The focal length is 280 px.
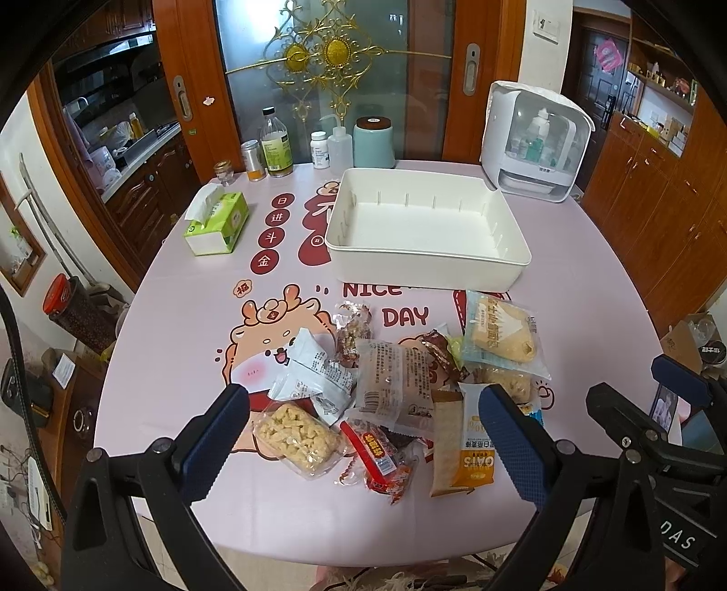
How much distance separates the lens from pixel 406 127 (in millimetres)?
679

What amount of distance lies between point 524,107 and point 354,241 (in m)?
0.526

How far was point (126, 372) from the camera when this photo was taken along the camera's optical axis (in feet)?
1.175

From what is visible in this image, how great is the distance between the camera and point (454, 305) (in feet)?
1.391

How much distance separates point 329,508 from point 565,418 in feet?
1.135

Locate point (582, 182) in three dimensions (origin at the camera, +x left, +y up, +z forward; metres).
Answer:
(-2.310, 1.306, 2.010)

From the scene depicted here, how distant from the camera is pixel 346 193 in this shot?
52.2 centimetres

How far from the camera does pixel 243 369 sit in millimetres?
369

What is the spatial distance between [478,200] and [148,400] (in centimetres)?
73.2

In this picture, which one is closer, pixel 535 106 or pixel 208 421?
pixel 208 421

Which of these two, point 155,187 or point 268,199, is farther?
point 155,187

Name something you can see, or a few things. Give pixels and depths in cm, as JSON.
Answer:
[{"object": "teal canister", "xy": [374, 142], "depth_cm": 59.5}, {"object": "large cake bag", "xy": [500, 337], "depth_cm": 33.4}, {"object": "white bottle cabinet", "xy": [536, 141], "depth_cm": 49.8}, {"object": "empty white bin", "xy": [423, 268], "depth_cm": 40.0}, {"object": "red pack", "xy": [380, 457], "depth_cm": 26.2}, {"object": "orange oat bar", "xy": [475, 437], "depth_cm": 27.0}]

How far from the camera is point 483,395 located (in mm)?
105

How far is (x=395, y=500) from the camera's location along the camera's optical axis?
258 millimetres

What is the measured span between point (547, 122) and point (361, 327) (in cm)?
67.5

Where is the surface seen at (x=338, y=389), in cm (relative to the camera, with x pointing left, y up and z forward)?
(2.5, -9.1, 30.2)

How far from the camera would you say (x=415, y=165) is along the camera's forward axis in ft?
2.281

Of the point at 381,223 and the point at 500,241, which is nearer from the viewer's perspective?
the point at 500,241
